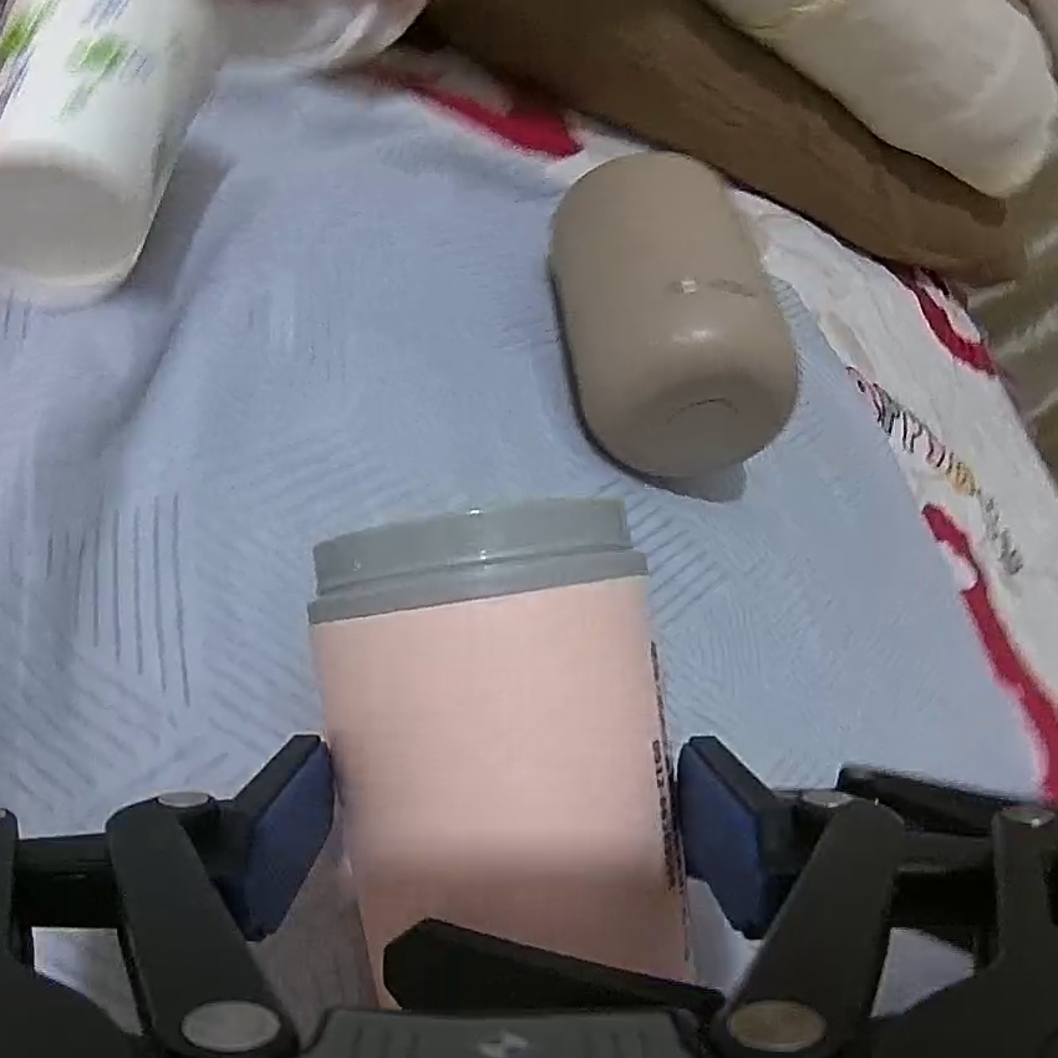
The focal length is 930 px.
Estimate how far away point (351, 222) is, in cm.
30.2
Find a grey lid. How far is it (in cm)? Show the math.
Location: (482, 557)
Endpoints: (317, 578), (628, 531)
Span in pixels = √((628 - 317)² + (578 - 531)²) = 315 px
True span ≈ 4.9 cm
Distance from the camera = focal length · true span / span in pixels = 930 · 4.9 / 315 = 14.5 cm
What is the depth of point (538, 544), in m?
0.137
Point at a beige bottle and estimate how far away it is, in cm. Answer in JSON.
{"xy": [667, 309], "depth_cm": 27.6}
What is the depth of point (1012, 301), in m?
1.111
